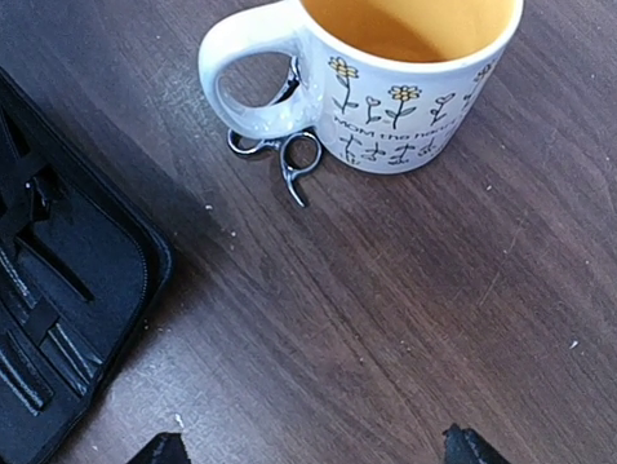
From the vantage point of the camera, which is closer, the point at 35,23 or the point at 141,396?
the point at 141,396

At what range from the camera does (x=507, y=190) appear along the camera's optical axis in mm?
236

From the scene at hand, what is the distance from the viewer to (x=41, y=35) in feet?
0.921

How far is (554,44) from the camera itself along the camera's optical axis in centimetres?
25.0

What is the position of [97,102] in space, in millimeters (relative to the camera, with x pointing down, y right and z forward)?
(-87, -143, 265)

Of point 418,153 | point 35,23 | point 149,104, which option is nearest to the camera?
point 418,153

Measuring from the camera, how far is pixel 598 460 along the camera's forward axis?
205mm

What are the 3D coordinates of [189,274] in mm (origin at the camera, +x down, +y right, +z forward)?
(24, -68, 242)

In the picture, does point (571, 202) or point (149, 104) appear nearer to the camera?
point (571, 202)

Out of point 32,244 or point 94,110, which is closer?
point 32,244

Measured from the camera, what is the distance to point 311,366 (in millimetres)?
229

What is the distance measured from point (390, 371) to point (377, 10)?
19.1 cm

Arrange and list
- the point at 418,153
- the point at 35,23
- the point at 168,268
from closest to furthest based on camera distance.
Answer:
the point at 418,153 < the point at 168,268 < the point at 35,23

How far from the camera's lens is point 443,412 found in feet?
0.721

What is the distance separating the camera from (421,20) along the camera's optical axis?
0.205 metres

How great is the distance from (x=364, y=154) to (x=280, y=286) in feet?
0.275

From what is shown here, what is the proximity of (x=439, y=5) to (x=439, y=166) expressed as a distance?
0.091 metres

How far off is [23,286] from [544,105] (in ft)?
1.155

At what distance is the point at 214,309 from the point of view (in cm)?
23.8

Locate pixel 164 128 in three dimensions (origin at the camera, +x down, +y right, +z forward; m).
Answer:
(-0.064, -0.089, 0.257)

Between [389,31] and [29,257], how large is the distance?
25.7 centimetres

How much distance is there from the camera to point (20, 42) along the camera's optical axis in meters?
0.282

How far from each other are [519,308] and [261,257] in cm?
14.8
